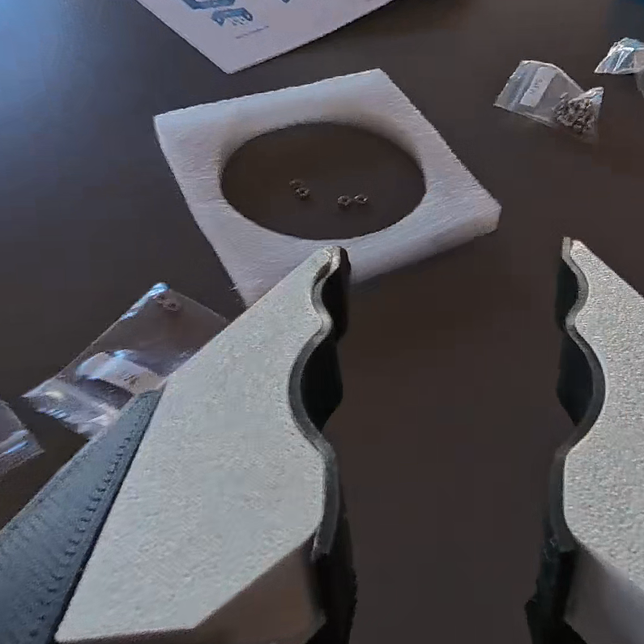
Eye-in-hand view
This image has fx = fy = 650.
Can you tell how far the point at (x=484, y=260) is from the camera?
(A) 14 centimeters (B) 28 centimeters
B
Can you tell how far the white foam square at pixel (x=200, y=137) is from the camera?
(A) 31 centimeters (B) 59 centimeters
A
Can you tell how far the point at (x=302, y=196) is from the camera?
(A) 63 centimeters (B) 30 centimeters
B
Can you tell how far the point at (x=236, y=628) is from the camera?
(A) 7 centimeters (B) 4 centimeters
A
